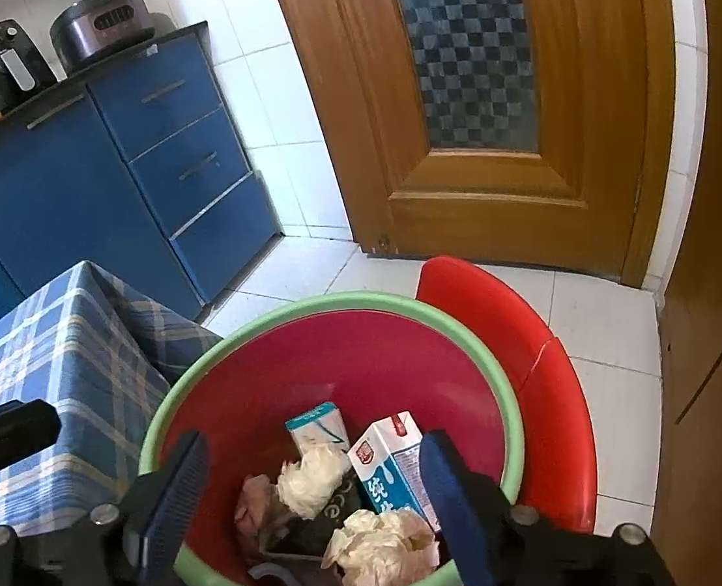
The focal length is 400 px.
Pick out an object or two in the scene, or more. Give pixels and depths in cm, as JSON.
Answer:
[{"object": "small teal box", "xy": [318, 426], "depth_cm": 35.7}, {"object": "red stool", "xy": [559, 403], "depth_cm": 22.2}, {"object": "wooden door", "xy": [468, 77], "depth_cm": 73.7}, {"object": "milk carton", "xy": [393, 468], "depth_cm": 29.5}, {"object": "blue plaid cloth", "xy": [64, 351], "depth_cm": 24.4}]

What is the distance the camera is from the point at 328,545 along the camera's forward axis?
0.25 metres

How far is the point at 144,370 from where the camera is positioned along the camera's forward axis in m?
0.35

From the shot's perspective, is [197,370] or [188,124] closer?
[197,370]

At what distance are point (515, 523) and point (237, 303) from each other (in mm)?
1144

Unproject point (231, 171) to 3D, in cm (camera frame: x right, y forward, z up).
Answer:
(-37.8, 111.6, 37.1)

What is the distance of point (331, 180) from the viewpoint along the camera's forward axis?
3.752ft

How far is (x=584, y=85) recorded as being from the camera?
2.096 ft

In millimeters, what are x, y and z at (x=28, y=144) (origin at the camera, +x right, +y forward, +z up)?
(-656, 565, 332)

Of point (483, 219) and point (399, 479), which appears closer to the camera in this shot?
point (399, 479)

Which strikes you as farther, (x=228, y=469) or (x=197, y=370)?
(x=228, y=469)

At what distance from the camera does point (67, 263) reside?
701 millimetres

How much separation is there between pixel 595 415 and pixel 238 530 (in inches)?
27.30

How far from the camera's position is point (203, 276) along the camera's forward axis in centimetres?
107.5

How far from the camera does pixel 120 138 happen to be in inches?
30.32

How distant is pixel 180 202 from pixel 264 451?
0.83 meters

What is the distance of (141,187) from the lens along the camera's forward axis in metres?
0.85

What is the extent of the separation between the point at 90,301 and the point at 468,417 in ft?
1.15
